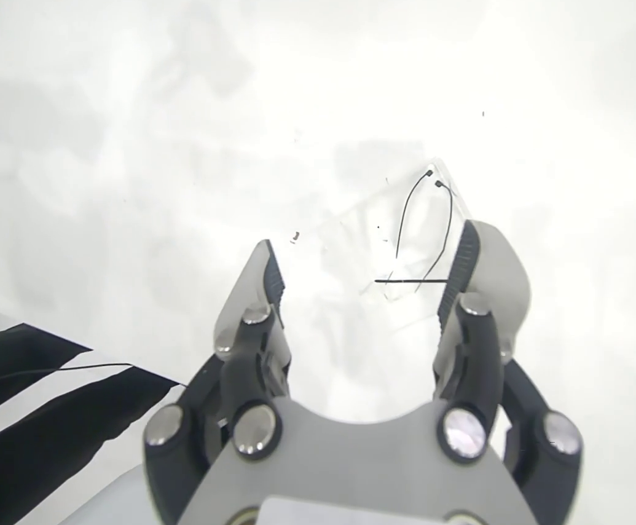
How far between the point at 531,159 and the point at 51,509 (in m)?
2.775

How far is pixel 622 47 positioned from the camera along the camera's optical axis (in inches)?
4.77

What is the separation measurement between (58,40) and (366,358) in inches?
14.57

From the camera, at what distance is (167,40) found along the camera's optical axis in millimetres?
216

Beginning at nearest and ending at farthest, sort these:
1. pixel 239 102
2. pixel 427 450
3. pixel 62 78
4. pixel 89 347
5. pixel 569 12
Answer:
pixel 427 450 < pixel 569 12 < pixel 239 102 < pixel 62 78 < pixel 89 347

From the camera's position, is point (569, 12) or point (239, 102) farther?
point (239, 102)

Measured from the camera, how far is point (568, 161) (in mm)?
149

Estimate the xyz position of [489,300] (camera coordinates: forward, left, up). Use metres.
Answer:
(0.078, -0.053, -0.012)

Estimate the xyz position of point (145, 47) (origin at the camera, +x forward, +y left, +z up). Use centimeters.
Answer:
(22.3, 13.2, 16.9)

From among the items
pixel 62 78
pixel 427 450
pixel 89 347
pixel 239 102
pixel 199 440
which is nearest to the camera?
pixel 427 450

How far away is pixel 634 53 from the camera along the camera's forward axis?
12.0 cm

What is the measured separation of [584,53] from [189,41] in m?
0.270

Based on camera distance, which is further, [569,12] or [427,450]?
[569,12]

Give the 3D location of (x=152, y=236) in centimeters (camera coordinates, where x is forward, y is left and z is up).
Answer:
(28.2, 15.0, 2.6)

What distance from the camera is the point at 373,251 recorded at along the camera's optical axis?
0.216 meters

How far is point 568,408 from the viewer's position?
0.669 feet

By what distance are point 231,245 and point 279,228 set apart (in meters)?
0.051

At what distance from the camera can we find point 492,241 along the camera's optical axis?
0.086 meters

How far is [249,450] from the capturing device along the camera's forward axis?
6.1cm

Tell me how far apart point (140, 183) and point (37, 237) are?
140 millimetres

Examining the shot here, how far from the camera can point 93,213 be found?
11.52 inches

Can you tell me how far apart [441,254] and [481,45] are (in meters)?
0.141

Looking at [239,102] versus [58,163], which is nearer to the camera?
[239,102]
